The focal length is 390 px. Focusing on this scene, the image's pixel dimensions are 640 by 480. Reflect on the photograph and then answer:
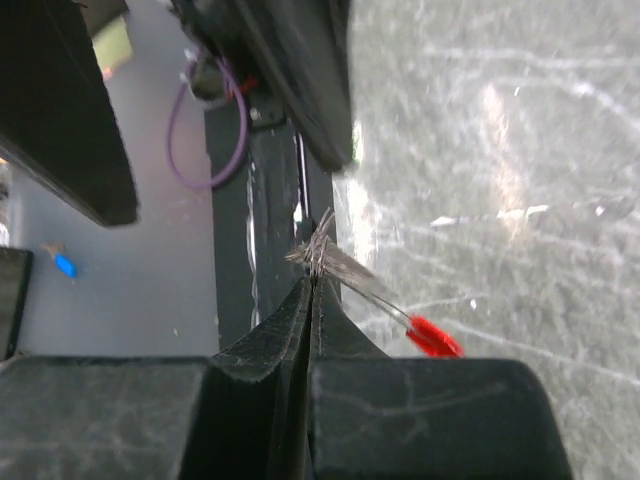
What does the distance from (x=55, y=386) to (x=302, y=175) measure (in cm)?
43.9

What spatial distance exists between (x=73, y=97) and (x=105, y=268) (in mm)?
496

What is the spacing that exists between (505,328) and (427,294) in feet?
0.256

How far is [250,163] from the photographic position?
0.484 metres

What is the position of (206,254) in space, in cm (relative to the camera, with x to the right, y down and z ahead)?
(-15.0, 2.0, 48.6)

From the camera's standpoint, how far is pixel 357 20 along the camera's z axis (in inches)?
18.50

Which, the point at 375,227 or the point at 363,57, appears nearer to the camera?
the point at 375,227

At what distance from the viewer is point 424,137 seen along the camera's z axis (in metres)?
0.422

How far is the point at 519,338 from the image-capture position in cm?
36.5

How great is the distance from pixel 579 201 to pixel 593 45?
0.514 ft

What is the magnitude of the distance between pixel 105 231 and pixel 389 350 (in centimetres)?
41.9

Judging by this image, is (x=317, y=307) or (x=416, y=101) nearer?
(x=317, y=307)

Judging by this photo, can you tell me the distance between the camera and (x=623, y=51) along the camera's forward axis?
1.218 feet

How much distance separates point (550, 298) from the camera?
36.2cm

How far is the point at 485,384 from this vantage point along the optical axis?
0.032 m

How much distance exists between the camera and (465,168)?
404mm

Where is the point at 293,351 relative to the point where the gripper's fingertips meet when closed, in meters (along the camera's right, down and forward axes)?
(-0.002, 0.005, -0.068)

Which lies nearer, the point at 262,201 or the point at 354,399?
the point at 354,399

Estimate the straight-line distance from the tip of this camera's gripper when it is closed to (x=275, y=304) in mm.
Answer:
308

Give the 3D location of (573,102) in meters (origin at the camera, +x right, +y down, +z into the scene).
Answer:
(0.240, -0.132, 0.379)

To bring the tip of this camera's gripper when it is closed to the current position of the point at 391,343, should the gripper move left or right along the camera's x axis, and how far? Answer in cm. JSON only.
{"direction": "right", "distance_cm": 7.1}

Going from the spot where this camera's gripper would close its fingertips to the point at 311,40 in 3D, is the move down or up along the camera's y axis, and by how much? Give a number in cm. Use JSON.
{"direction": "up", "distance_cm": 5.5}

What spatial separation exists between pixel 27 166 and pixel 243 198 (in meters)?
0.386

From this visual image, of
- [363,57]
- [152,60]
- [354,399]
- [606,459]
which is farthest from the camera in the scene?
[152,60]

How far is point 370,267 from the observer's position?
42.1cm

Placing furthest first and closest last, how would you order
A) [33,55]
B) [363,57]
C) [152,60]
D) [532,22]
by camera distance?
[152,60]
[363,57]
[532,22]
[33,55]

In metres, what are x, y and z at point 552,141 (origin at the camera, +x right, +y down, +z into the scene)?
(0.220, -0.094, 0.380)
